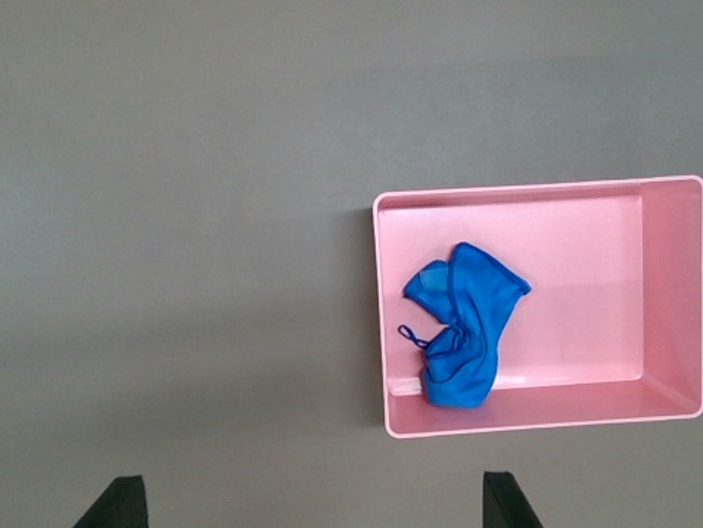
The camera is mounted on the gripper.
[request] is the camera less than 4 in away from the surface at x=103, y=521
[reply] nope
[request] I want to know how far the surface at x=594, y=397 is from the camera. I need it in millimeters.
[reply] 623 mm.
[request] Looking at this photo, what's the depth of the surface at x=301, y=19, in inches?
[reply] 24.4 in from the camera.
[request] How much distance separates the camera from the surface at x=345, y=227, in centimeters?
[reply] It's about 64.1 cm away.
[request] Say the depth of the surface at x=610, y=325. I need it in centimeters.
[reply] Close to 65.1 cm.
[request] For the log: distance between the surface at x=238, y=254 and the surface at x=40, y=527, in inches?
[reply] 16.0 in
